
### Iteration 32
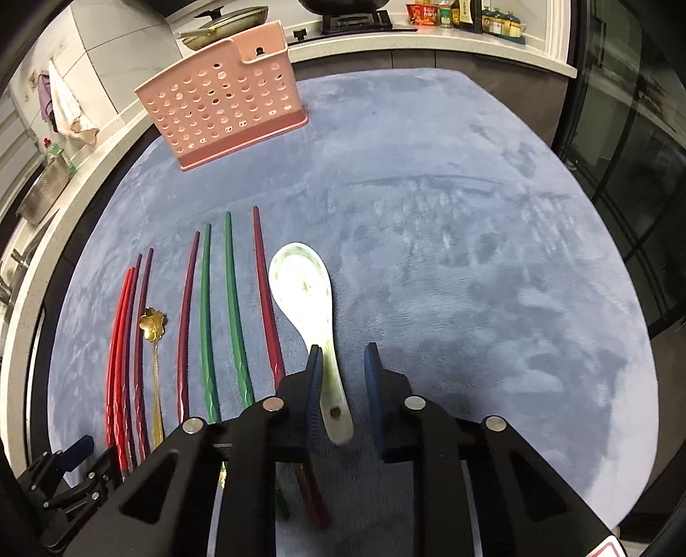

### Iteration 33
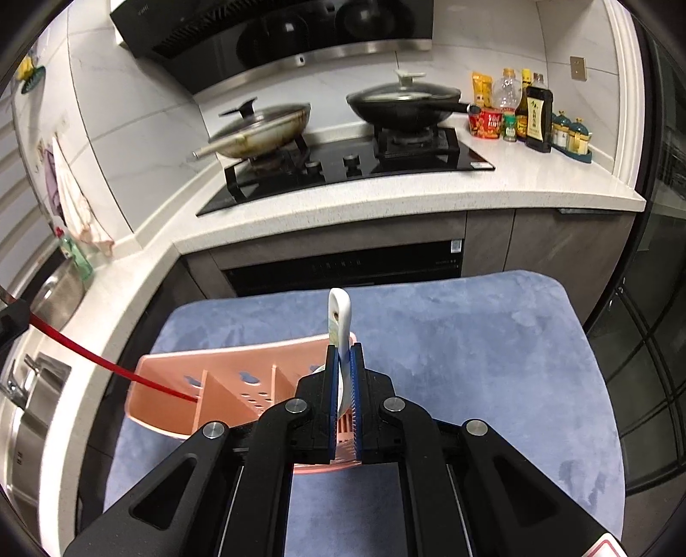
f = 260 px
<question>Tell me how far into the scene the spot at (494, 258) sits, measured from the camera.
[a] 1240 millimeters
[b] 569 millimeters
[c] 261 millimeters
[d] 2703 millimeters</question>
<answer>[b]</answer>
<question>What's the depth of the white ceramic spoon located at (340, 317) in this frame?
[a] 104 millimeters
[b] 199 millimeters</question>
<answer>[a]</answer>
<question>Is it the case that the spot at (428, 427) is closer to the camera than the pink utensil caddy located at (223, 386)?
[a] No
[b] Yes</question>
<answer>[b]</answer>
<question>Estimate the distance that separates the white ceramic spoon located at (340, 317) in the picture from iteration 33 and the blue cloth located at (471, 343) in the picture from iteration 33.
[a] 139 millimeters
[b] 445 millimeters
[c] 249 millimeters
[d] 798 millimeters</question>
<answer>[c]</answer>
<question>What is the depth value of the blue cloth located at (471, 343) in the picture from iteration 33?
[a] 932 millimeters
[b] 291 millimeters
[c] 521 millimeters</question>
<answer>[b]</answer>
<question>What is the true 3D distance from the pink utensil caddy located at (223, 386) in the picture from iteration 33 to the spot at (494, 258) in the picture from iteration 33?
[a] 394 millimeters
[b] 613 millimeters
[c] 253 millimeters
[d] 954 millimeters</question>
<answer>[b]</answer>
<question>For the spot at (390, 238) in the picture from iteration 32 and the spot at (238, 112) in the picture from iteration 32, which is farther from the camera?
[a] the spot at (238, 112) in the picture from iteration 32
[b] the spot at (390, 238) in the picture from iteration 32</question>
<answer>[a]</answer>
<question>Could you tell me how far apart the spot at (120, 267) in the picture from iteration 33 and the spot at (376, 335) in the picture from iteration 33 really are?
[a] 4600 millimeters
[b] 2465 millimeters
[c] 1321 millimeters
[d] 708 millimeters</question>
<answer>[d]</answer>
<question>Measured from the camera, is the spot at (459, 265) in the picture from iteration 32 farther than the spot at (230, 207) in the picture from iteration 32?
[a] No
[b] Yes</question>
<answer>[a]</answer>
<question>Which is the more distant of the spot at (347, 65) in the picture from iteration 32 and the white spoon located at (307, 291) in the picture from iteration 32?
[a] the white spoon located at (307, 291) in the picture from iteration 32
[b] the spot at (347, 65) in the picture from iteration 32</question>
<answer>[b]</answer>
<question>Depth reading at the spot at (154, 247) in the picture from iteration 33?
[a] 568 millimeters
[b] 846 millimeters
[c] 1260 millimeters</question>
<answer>[a]</answer>
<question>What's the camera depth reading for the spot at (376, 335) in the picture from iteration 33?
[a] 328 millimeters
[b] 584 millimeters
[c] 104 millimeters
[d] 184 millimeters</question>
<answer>[a]</answer>
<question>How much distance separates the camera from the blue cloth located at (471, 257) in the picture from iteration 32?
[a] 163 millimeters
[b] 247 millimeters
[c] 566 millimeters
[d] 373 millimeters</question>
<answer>[a]</answer>
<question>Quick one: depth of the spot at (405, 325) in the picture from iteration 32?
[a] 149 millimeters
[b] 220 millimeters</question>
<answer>[a]</answer>
